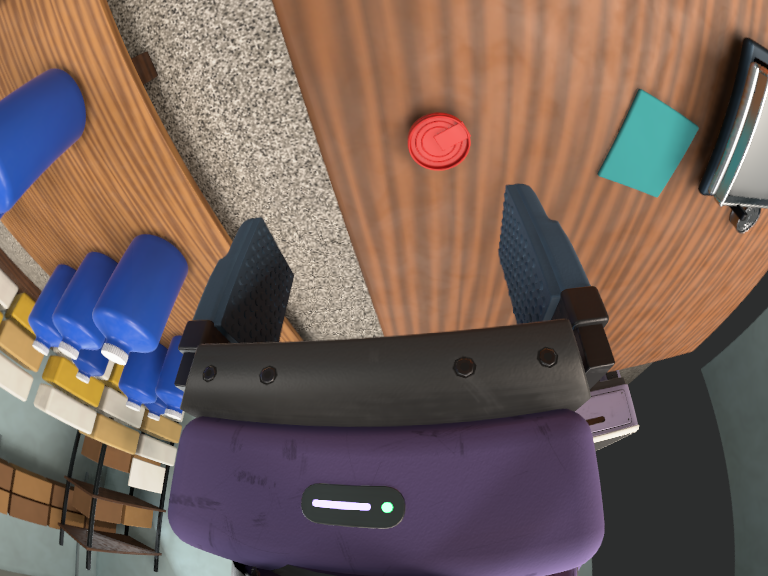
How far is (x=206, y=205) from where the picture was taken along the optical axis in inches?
41.19

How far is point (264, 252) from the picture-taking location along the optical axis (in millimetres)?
121

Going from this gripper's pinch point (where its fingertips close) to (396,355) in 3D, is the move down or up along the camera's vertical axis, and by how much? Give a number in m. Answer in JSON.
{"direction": "down", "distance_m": 0.036}

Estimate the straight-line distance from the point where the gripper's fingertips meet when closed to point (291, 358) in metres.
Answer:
0.07

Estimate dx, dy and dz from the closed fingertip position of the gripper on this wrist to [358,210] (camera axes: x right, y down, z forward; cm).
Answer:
(-2.4, -4.7, 15.3)

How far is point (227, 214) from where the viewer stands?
4.189 ft

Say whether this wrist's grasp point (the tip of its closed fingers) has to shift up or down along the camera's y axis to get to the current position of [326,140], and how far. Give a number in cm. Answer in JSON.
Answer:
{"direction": "up", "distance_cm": 9.1}

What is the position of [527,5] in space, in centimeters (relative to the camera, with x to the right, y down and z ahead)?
(9.3, -18.2, 13.5)

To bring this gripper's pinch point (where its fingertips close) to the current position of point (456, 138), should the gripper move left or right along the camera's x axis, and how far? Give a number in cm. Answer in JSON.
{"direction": "right", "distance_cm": 5.1}

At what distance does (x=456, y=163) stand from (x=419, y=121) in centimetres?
4.4

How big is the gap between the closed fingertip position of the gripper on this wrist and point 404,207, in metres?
0.16

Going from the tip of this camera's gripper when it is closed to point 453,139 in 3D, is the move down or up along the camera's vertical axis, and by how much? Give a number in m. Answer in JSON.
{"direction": "up", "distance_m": 0.084}

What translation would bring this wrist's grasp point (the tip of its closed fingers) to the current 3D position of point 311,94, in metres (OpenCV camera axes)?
(-0.052, -0.116, 0.067)

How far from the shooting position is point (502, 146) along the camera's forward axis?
8.88 inches

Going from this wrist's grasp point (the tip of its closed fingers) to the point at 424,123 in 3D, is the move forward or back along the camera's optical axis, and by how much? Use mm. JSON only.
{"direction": "forward", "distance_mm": 74}

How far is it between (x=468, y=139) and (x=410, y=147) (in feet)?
0.14

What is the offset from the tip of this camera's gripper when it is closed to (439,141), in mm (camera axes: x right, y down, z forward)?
(39, -83, 83)

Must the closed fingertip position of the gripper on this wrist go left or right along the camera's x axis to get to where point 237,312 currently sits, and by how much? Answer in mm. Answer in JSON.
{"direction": "left", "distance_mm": 50}

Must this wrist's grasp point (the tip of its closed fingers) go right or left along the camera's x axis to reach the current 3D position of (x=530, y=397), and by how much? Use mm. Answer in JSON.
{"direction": "right", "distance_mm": 28}

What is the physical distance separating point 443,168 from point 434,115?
0.04 m
